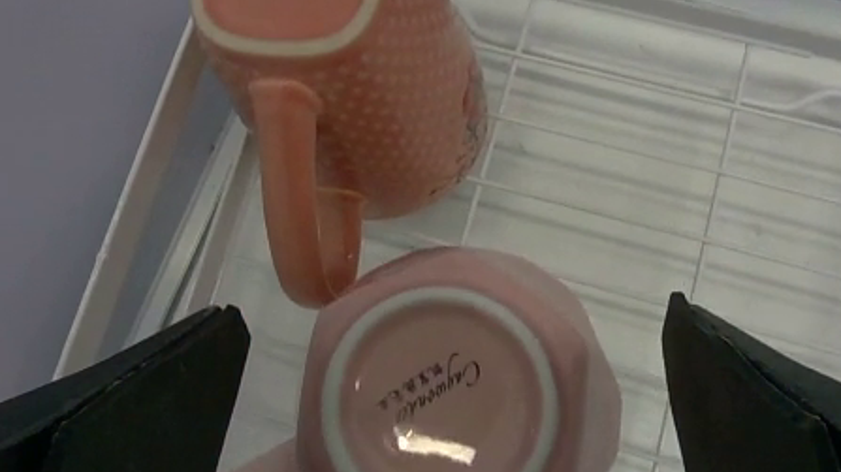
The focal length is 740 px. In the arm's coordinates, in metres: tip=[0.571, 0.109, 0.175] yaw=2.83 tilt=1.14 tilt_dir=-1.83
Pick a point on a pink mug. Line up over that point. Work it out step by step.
Pink mug: pixel (460, 403)
Spot straight below the gripper: (445, 359)
Error right in the picture: about 0.003 m
Error up in the picture: about -0.009 m
Picture right, in the arm's axes = (cos(yaw), sin(yaw)) = (cos(2.83), sin(2.83)) = (-0.952, 0.307)
Picture up, in the arm's axes = (-sin(yaw), cos(yaw)) = (-0.307, -0.952)
Move = error right * picture right + error up * picture up = 0.003 * (-0.952, 0.307) + (-0.009) * (-0.307, -0.952) = (0.000, 0.009) m
Goal = tip + move = (0.571, 0.109) + (0.000, 0.009) = (0.571, 0.118) m
Distance to move = sqrt(0.000^2 + 0.009^2) = 0.009 m
Lined up already (within 0.02 m)? 0.009 < 0.02, so yes
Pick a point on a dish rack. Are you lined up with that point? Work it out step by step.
Dish rack: pixel (819, 166)
Spot straight below the gripper: (445, 359)
Error right in the picture: about 0.134 m
Error up in the picture: about 0.099 m
Picture right, in the arm's axes = (cos(yaw), sin(yaw)) = (cos(2.83), sin(2.83)) = (-0.952, 0.307)
Picture up, in the arm's axes = (-sin(yaw), cos(yaw)) = (-0.307, -0.952)
Move = error right * picture right + error up * picture up = 0.134 * (-0.952, 0.307) + 0.099 * (-0.307, -0.952) = (-0.158, -0.053) m
Goal = tip + move = (0.571, 0.109) + (-0.158, -0.053) = (0.413, 0.056) m
Distance to move = sqrt((-0.158)^2 + (-0.053)^2) = 0.167 m
Lined up (within 0.02 m)? 0.167 >= 0.02, so no
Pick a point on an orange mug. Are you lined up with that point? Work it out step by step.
Orange mug: pixel (333, 36)
Spot straight below the gripper: (445, 359)
Error right in the picture: about -0.029 m
Error up in the picture: about 0.078 m
Picture right, in the arm's axes = (cos(yaw), sin(yaw)) = (cos(2.83), sin(2.83)) = (-0.952, 0.307)
Picture up, in the arm's axes = (-sin(yaw), cos(yaw)) = (-0.307, -0.952)
Move = error right * picture right + error up * picture up = -0.029 * (-0.952, 0.307) + 0.078 * (-0.307, -0.952) = (0.004, -0.083) m
Goal = tip + move = (0.571, 0.109) + (0.004, -0.083) = (0.575, 0.026) m
Distance to move = sqrt(0.004^2 + (-0.083)^2) = 0.083 m
Lined up (within 0.02 m)? 0.083 >= 0.02, so no
